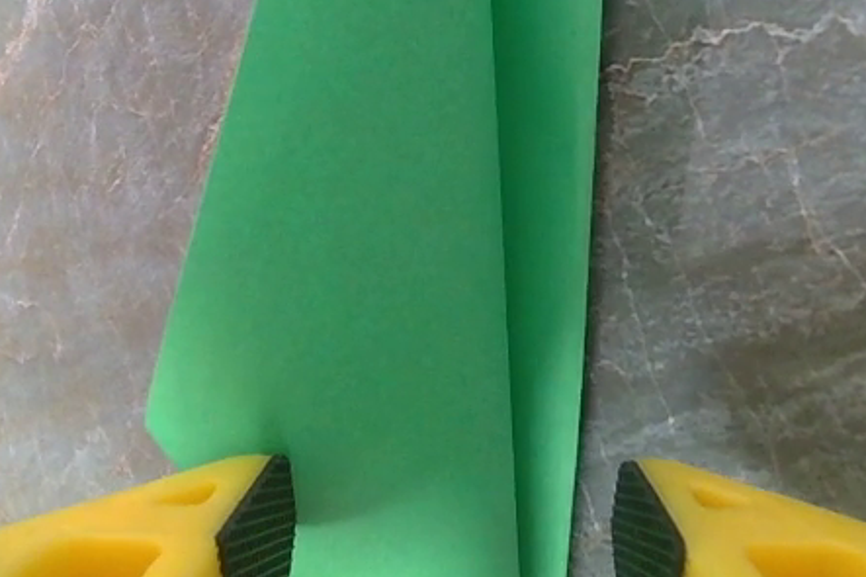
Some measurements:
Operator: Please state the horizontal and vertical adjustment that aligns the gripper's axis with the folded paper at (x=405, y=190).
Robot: left: 0.5 cm; up: 3.7 cm
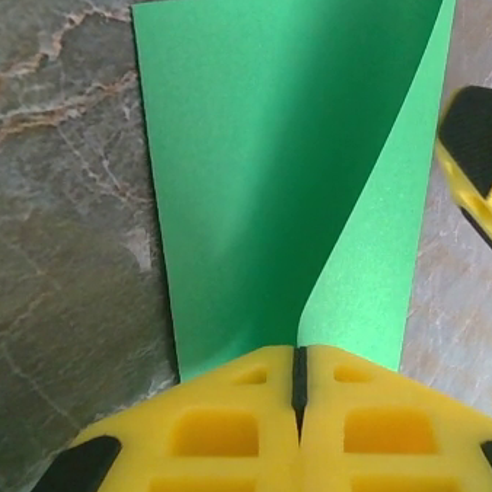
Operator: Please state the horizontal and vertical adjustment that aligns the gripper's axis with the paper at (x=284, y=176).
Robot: left: 0.3 cm; up: 2.6 cm
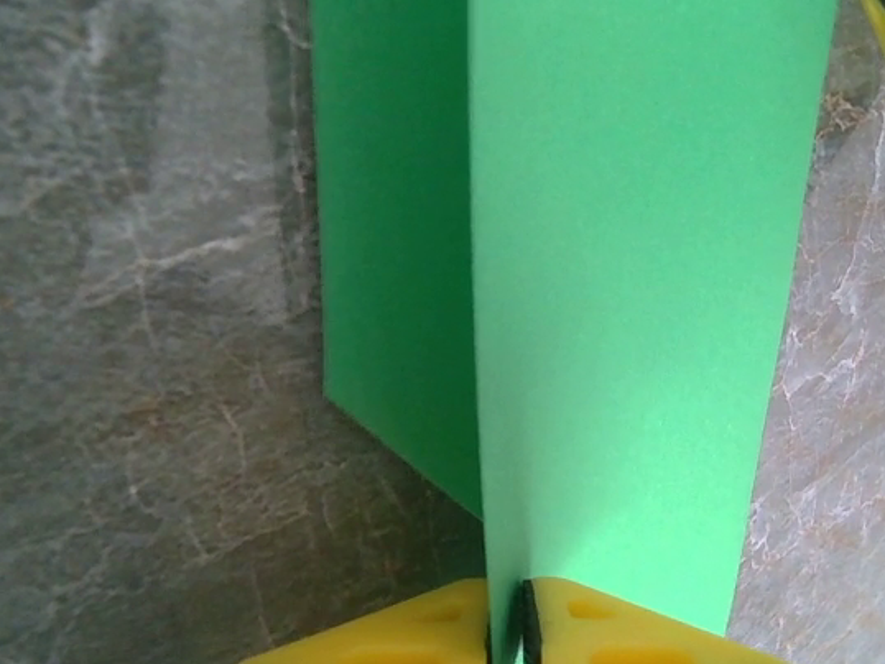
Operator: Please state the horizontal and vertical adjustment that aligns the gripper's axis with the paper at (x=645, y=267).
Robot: right: 2.0 cm; up: 4.2 cm
